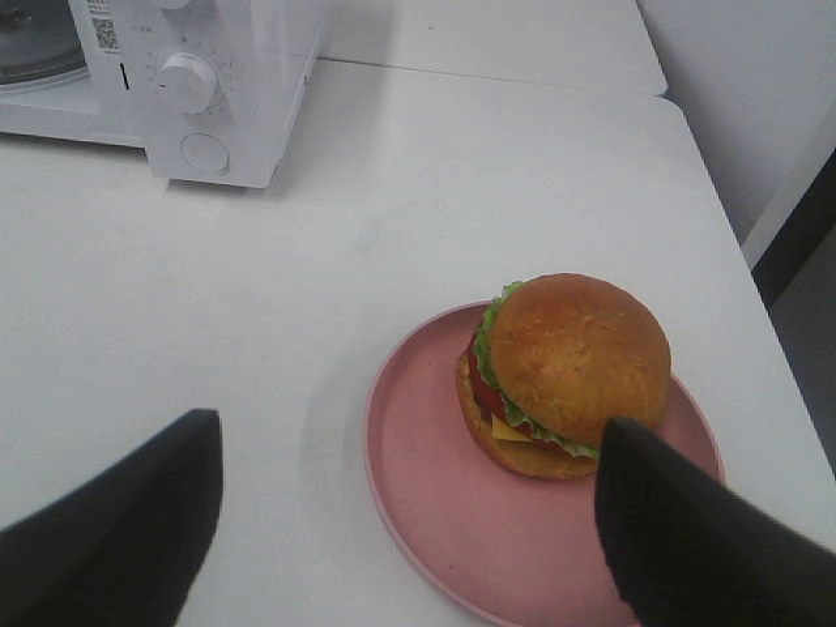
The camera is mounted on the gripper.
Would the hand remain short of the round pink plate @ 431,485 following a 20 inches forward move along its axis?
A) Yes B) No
B)

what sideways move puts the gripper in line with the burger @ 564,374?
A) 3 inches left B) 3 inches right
B)

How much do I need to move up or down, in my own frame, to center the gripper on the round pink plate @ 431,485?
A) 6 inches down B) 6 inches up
A)

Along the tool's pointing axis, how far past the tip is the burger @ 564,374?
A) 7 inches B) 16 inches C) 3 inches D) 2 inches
A)

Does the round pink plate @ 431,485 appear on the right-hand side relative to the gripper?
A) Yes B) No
A)

